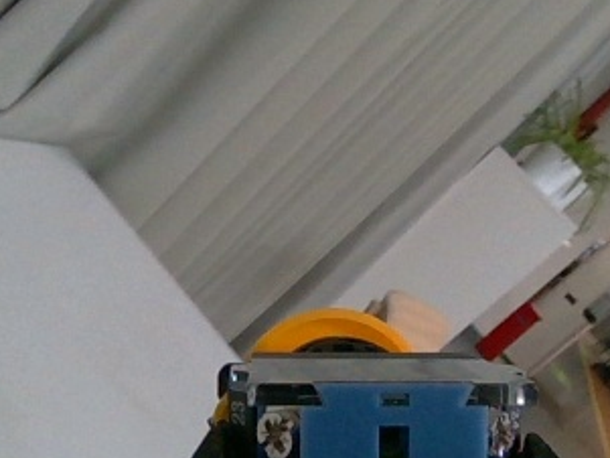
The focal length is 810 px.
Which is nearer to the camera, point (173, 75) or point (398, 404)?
point (398, 404)

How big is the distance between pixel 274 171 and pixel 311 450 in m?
1.221

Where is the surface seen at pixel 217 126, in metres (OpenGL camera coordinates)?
(-0.108, 0.126, -1.004)

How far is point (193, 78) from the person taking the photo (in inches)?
38.07

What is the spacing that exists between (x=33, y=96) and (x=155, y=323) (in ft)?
0.877

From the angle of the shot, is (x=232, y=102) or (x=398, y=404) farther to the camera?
(x=232, y=102)

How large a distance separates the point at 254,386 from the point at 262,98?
36.67 inches

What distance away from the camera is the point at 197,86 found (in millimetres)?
970

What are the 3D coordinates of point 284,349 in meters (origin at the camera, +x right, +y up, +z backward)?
(-0.003, -0.018, -0.120)

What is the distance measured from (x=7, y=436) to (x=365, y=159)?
115.3 cm

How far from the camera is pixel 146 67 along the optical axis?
2.965ft

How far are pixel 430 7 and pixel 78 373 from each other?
0.771 metres

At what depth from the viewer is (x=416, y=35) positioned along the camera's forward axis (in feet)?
4.070

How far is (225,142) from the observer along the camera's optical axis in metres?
1.104

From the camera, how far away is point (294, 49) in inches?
37.97

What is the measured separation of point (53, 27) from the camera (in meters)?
0.726

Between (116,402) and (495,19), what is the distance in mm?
1076

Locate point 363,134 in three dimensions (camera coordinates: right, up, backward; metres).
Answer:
(0.107, 0.171, -1.488)

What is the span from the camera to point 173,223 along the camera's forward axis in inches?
46.54

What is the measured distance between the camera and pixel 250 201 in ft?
4.363
